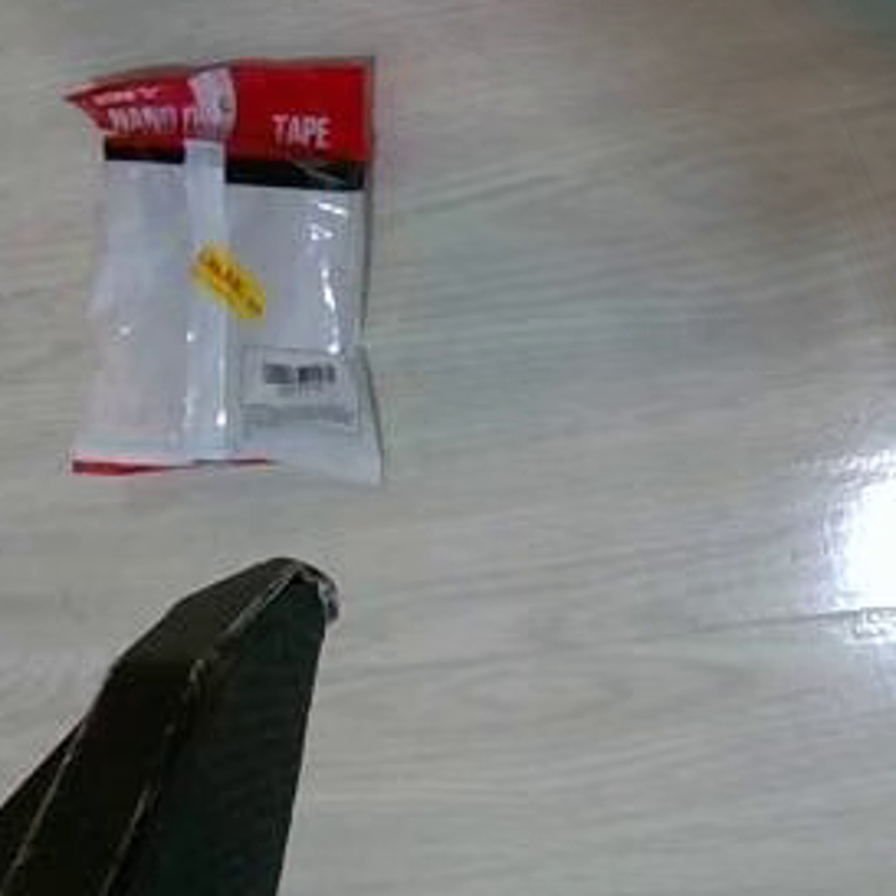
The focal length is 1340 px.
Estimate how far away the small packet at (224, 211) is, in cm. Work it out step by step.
True size ≈ 15.4 cm
Edge pixels: (223, 67), (226, 461)
Size in pixels = √((226 − 223)² + (461 − 67)²) = 394 px
Depth = focal length × true size ÷ size in pixels = 1340 × 15.4 ÷ 394 = 52.4 cm
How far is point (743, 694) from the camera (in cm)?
54.3
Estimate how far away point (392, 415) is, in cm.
53.3
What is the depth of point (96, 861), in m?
0.070
